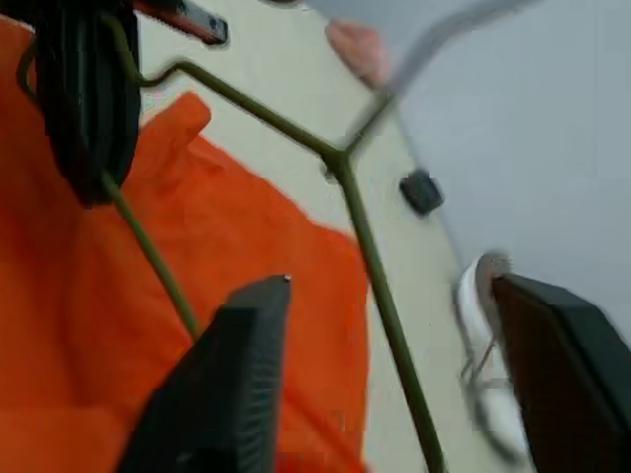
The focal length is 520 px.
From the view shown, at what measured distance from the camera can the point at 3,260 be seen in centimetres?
22.0

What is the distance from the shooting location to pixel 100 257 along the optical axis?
9.54 inches

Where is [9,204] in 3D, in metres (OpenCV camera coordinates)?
(-0.132, -0.014, 0.230)

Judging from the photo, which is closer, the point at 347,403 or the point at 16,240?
the point at 16,240

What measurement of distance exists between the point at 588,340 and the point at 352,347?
0.325m

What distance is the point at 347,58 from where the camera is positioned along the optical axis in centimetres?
79.6

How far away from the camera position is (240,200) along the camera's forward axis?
0.368 meters

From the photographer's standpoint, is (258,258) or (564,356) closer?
(564,356)

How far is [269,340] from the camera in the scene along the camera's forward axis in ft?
0.262

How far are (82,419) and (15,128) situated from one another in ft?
0.446

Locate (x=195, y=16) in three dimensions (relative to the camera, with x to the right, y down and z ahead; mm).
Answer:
(-50, -92, 220)

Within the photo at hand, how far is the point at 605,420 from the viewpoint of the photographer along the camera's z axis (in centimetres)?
6.1

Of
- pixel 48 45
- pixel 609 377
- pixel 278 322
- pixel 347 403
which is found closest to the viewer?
pixel 609 377

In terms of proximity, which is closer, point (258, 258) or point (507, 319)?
point (507, 319)

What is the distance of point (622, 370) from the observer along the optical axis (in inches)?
2.57

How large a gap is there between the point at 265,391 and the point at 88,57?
6.35 inches

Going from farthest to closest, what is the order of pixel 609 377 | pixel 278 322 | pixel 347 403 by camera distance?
pixel 347 403 → pixel 278 322 → pixel 609 377

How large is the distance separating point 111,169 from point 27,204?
0.177 ft

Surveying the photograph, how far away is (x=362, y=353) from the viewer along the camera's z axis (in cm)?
39.5

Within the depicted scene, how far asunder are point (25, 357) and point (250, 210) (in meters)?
0.192

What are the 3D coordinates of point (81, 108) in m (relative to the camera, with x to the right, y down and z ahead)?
(-0.084, -0.046, 0.190)

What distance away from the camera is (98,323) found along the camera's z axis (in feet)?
0.753
